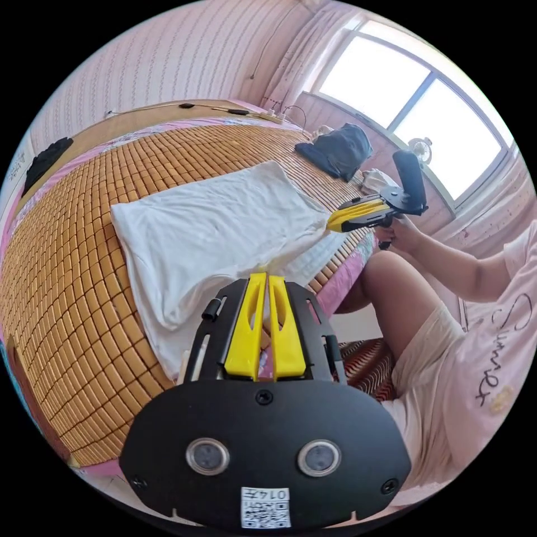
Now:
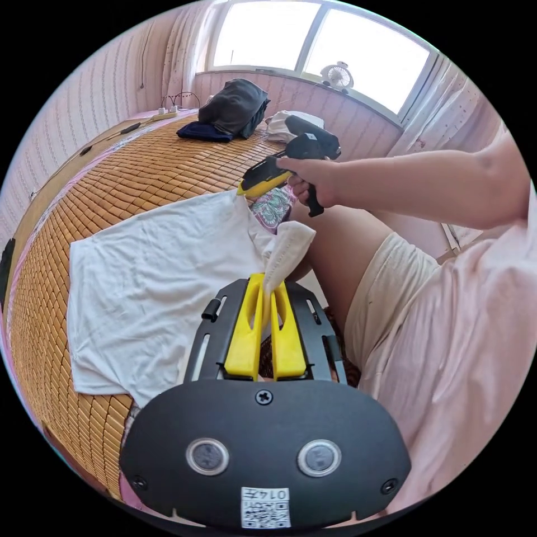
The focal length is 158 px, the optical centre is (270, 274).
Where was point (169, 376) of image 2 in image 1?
hidden
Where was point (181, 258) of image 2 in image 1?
[318, 261]
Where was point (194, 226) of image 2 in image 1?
[325, 241]
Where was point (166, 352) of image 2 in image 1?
hidden
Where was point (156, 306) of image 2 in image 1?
hidden
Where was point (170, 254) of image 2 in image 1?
[309, 254]
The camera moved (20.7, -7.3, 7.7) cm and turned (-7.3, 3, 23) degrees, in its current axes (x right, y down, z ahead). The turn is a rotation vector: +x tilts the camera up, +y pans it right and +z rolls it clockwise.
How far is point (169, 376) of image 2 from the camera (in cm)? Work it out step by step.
Same point in image 1: hidden, so can't triangulate
Depth ≈ 17.5 cm
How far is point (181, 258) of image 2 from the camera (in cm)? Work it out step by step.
Same point in image 1: (318, 261)
Lens distortion: too large to triangulate
Depth ≈ 24.2 cm
